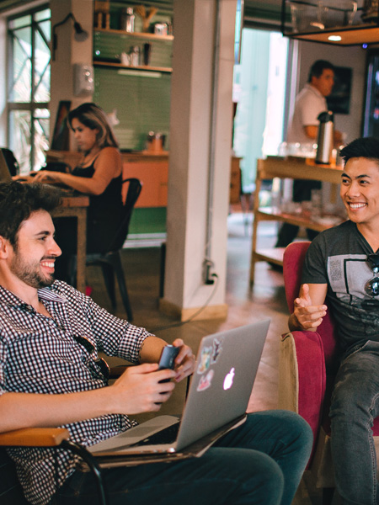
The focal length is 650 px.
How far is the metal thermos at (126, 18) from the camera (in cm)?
668.0
